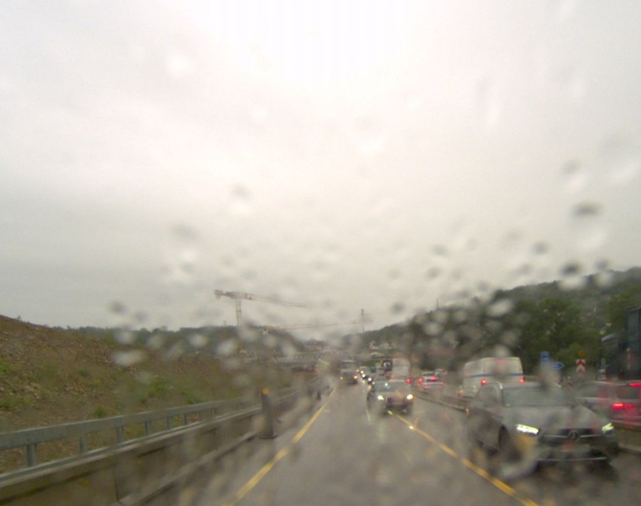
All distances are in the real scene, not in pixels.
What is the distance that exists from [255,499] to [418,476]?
2.89 m

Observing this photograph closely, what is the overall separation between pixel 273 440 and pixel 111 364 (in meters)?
15.5

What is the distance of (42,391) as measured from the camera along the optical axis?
1744 centimetres

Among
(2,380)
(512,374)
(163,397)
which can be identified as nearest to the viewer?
(2,380)

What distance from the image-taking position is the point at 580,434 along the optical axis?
898 cm

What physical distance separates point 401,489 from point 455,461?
2925 millimetres

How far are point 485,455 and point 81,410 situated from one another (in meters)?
13.1

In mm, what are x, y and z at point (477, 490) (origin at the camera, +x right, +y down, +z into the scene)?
(2289, 3387, 7123)

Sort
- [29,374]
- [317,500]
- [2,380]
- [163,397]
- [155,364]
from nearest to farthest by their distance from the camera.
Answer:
[317,500]
[2,380]
[29,374]
[163,397]
[155,364]

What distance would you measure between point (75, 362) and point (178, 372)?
12.6m

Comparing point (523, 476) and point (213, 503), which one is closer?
point (213, 503)

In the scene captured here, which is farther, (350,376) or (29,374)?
(350,376)

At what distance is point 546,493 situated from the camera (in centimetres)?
682

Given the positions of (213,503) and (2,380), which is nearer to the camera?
(213,503)

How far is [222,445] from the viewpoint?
1186cm

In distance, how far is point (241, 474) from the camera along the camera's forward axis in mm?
9729

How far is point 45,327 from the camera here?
28062 mm

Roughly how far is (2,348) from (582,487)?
64.2ft

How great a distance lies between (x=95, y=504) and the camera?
5.84 metres

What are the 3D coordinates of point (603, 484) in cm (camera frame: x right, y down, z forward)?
(432, 343, 726)

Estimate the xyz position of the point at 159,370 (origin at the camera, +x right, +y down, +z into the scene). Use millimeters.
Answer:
(-9705, 7215, 33247)

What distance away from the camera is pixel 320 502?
705 cm

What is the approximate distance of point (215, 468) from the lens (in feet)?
34.8
